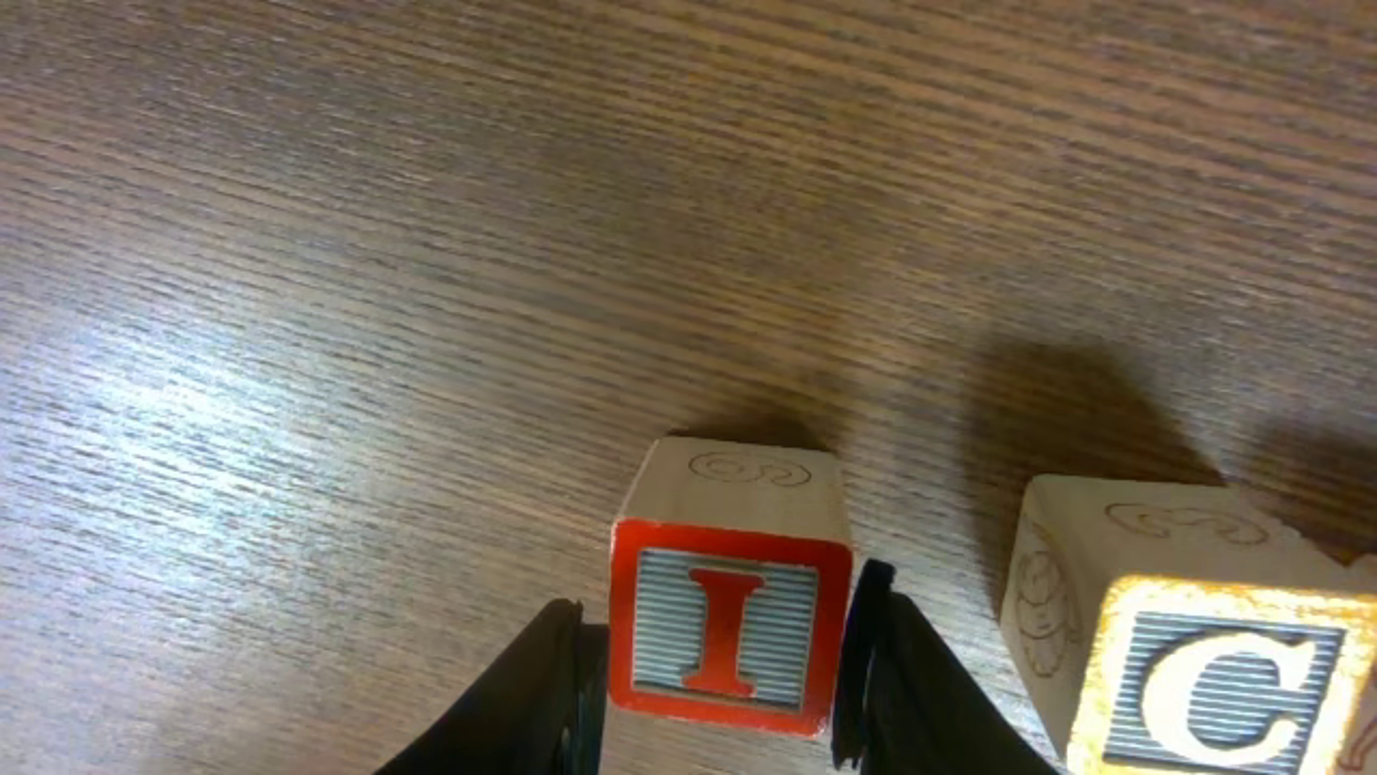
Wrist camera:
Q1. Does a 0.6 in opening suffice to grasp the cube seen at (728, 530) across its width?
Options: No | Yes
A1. No

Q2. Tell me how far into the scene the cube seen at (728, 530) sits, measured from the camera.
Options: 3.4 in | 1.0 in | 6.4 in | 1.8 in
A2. 3.4 in

